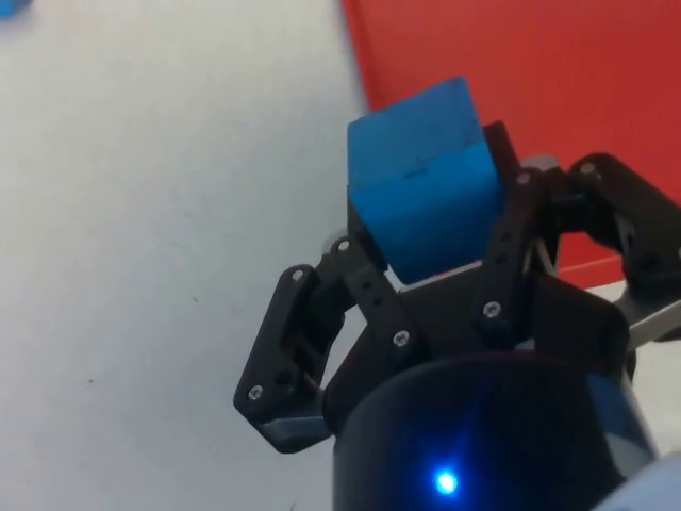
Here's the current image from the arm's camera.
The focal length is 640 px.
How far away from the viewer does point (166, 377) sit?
About 503 mm.
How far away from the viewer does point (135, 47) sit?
About 362 mm.
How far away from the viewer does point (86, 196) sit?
About 412 mm.
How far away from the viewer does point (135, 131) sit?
About 389 mm.
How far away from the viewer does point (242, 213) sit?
About 426 mm.
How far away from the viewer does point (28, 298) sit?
About 452 mm.
